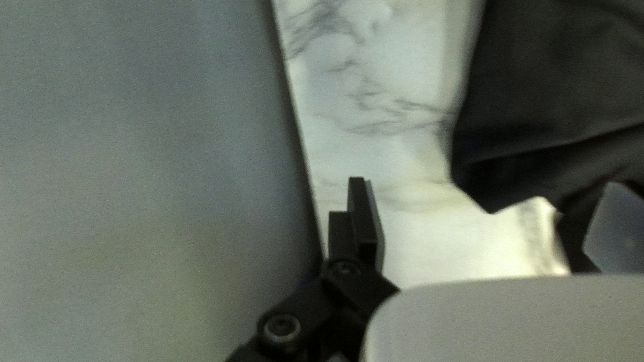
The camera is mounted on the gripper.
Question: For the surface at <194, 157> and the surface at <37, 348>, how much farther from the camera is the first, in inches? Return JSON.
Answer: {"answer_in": 3.2}

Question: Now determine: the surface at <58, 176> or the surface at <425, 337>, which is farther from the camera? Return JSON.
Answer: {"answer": "surface at <58, 176>"}

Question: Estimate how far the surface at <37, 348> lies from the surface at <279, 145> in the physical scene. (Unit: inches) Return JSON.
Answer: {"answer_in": 9.6}

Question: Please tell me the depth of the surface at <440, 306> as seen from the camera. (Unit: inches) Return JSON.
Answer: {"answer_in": 2.8}

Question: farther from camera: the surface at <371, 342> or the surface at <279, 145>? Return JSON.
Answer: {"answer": "surface at <279, 145>"}

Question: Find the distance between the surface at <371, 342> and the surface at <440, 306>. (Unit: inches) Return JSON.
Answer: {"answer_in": 0.6}

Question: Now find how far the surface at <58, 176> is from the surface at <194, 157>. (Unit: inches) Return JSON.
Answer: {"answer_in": 3.9}

